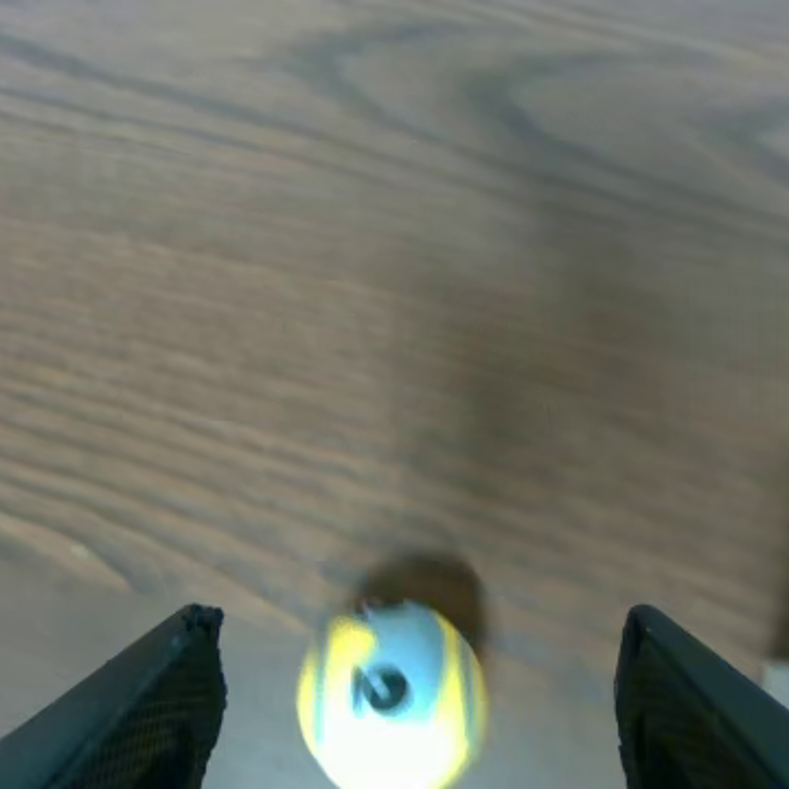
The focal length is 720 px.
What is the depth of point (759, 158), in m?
0.315
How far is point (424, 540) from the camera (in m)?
0.270
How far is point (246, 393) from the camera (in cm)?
29.1
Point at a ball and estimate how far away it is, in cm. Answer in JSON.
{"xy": [391, 691], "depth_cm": 20.1}
